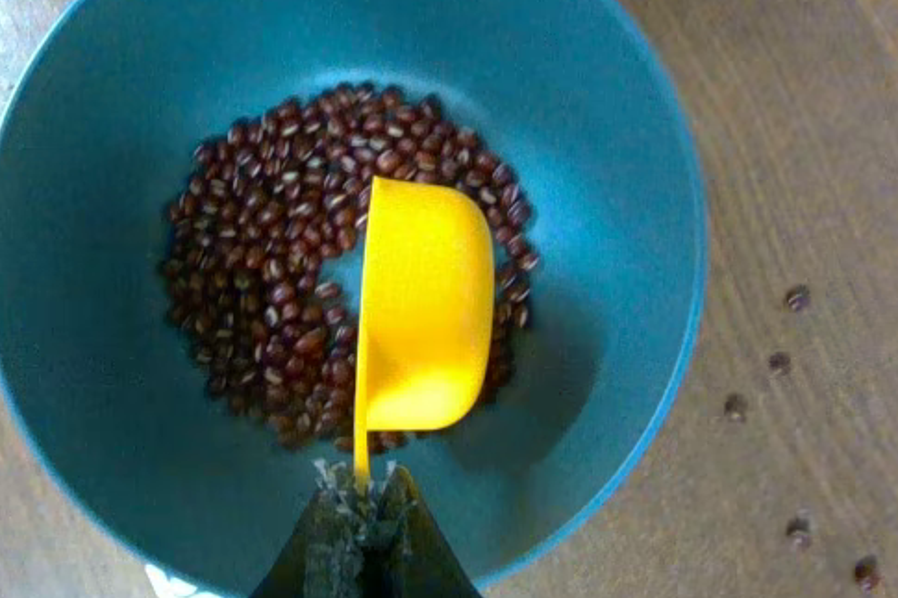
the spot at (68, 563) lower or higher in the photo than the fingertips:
Lower.
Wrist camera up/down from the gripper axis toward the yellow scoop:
Up.
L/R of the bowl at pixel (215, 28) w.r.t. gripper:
Left.
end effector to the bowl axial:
4.6 inches.
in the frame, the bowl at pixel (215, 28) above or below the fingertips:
Above.
